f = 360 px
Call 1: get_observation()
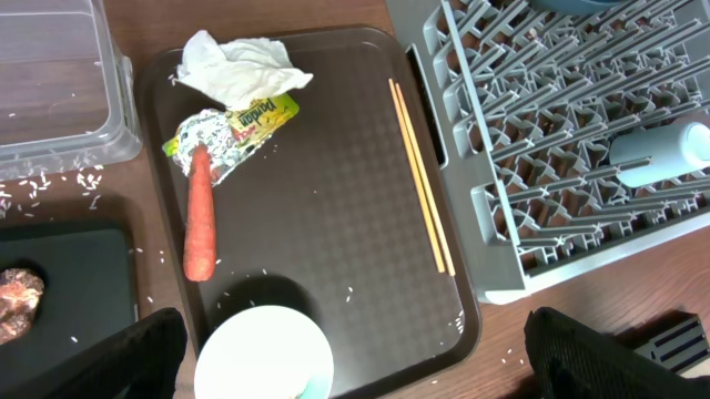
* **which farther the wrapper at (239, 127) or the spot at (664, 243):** spot at (664, 243)
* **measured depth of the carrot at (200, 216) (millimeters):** 343
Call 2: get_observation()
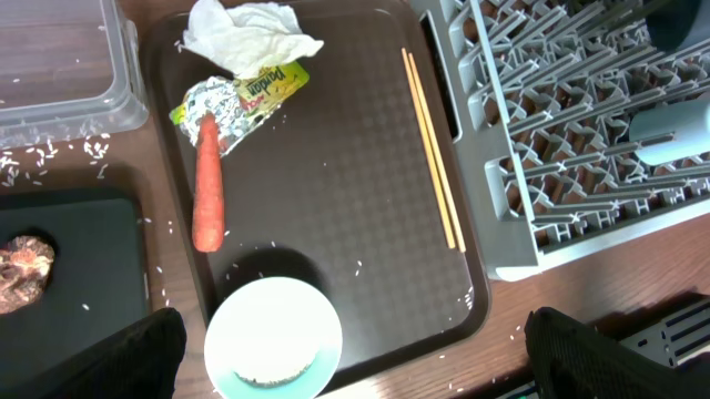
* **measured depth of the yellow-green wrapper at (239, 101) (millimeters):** 358
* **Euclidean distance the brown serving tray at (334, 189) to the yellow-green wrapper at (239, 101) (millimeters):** 131
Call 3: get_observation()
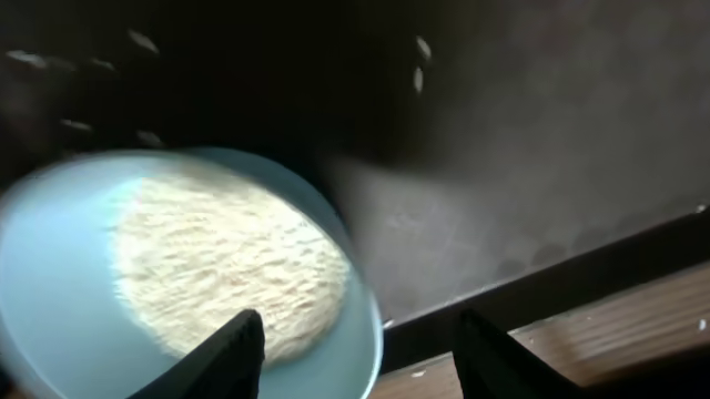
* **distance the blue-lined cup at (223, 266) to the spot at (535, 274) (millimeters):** 127
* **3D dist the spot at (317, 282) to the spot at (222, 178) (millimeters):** 54
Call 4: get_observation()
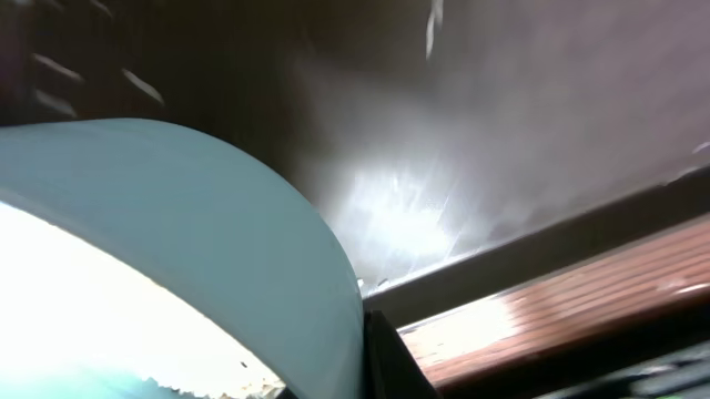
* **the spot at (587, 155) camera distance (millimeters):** 149
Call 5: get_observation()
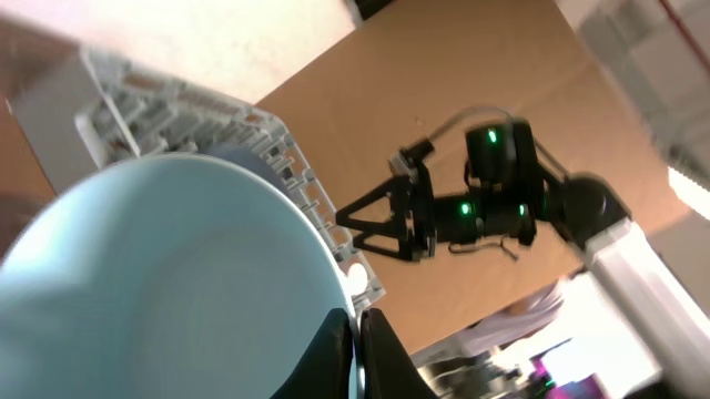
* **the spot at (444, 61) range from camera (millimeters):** 891
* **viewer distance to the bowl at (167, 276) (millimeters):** 133
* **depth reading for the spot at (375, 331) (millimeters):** 77
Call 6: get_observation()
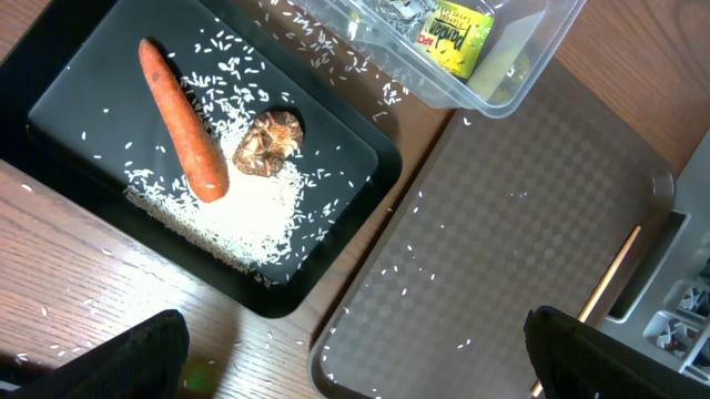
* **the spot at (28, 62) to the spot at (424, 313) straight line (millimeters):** 395
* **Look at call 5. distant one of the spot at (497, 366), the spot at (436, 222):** spot at (497, 366)
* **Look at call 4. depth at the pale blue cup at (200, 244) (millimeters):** 55
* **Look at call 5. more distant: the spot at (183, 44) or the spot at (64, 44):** spot at (183, 44)
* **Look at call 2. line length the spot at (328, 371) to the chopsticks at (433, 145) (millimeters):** 263
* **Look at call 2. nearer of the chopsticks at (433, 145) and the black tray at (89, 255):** black tray
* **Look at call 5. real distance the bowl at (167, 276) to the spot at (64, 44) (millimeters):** 531
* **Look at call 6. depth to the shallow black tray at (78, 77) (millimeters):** 280
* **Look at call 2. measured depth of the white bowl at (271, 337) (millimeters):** 351
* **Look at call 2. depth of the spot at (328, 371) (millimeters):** 332
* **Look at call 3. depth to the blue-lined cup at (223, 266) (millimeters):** 142
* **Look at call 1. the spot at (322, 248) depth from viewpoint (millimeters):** 391
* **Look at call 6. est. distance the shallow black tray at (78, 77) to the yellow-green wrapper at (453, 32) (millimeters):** 316
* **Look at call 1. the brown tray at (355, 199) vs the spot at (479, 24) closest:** brown tray at (355, 199)
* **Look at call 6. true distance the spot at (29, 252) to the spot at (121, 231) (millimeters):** 92
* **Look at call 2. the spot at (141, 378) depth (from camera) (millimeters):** 78
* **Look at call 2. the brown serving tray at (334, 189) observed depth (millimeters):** 389
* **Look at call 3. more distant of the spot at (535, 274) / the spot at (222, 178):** spot at (535, 274)
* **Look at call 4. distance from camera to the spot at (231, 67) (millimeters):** 128
